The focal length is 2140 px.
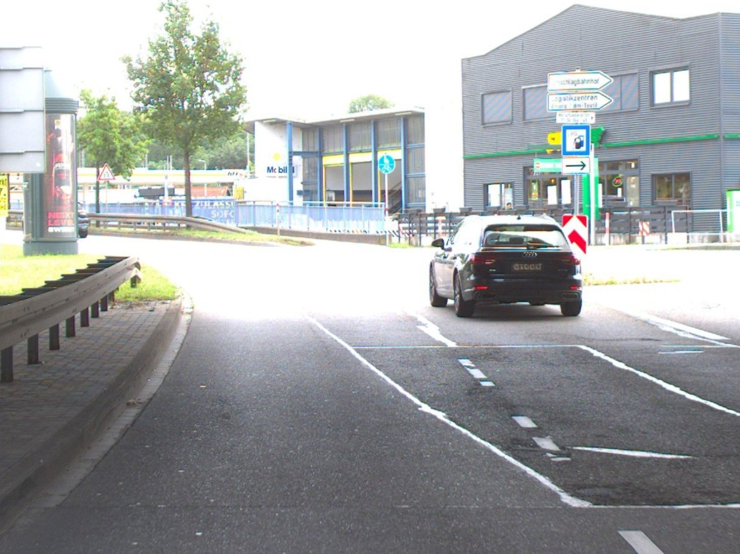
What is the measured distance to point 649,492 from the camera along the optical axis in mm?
12363

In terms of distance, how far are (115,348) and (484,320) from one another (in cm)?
850

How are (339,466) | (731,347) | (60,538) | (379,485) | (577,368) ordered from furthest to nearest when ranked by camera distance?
(731,347) > (577,368) > (339,466) > (379,485) > (60,538)

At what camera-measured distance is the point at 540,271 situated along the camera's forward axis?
28746 mm

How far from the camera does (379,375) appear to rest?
2073 cm

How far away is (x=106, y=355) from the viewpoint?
68.7 feet

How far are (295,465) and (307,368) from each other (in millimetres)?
7936

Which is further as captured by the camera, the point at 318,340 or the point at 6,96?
the point at 6,96

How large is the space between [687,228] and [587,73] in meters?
27.6

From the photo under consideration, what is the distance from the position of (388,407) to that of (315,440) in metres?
2.62

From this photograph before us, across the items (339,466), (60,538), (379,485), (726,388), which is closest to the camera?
(60,538)

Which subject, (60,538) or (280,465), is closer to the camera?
(60,538)

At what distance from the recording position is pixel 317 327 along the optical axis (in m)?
28.1

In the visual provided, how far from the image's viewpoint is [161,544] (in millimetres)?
10375

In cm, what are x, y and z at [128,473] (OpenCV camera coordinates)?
(-148, 120, 1310)

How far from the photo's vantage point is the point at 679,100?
71.3 metres

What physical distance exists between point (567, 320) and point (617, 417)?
41.4ft

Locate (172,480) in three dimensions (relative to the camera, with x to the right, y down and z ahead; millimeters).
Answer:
(-1188, 1218, 12861)

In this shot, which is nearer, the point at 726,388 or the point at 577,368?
the point at 726,388

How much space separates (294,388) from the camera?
754 inches

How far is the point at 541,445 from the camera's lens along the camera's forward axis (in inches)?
588

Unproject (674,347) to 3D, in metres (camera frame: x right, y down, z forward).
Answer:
(3.48, 0.80, 24.44)

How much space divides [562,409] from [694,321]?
39.5 ft
